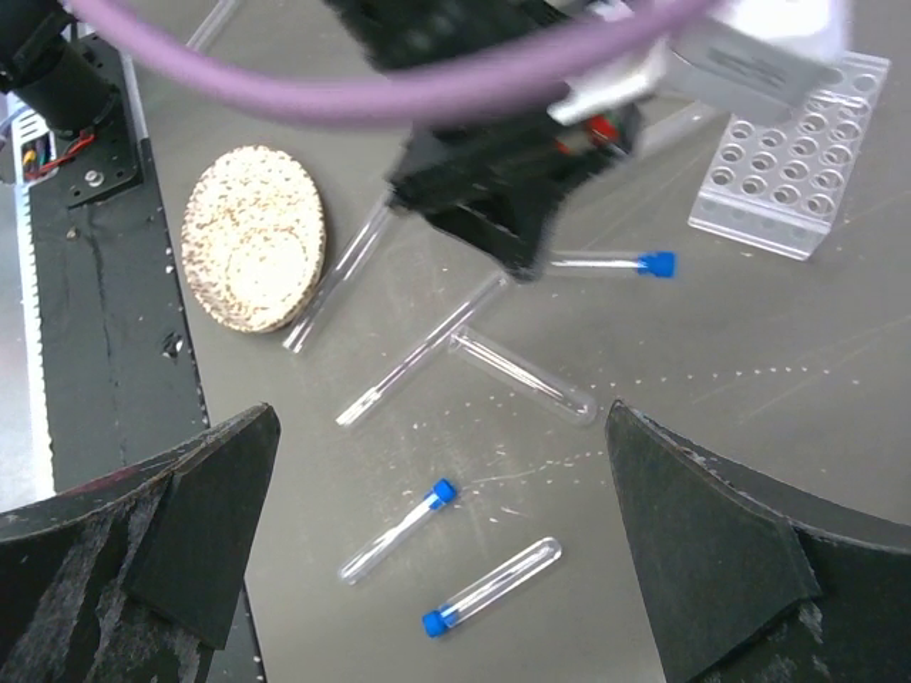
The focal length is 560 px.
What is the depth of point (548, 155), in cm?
18.6
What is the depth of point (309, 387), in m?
0.379
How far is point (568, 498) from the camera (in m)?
0.326
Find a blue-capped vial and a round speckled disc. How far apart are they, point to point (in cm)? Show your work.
Blue-capped vial: at (444, 491), depth ≈ 33.0 cm
Round speckled disc: at (254, 226), depth ≈ 42.7 cm
Offset in the image plane ≈ 23.1 cm
Depth offset = 42.7 − 33.0 = 9.7 cm
Distance = √(offset in the image plane² + depth offset²) = √(23.1² + 9.7²) = 25.1 cm
